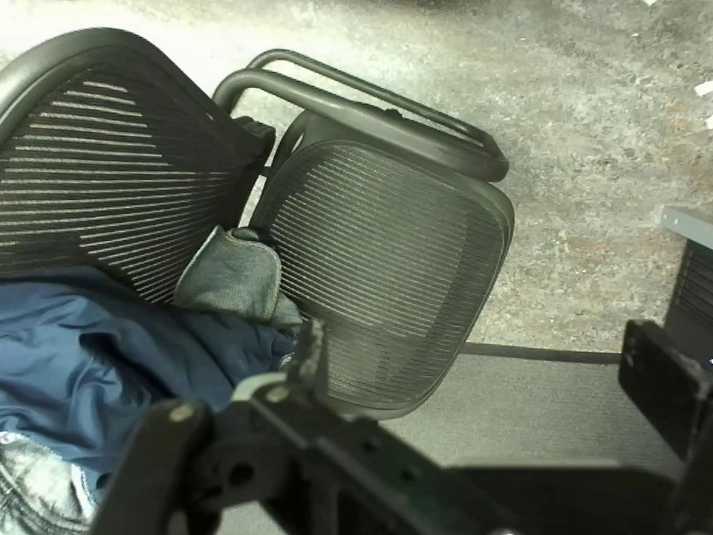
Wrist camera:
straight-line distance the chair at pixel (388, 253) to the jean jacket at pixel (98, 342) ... 22.5in
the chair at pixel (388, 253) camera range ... 38.4in
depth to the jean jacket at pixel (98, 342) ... 19.3in
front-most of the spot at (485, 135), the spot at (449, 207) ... the spot at (449, 207)
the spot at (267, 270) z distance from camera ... 32.5in
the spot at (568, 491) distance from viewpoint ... 3.5in
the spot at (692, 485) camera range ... 3.1in
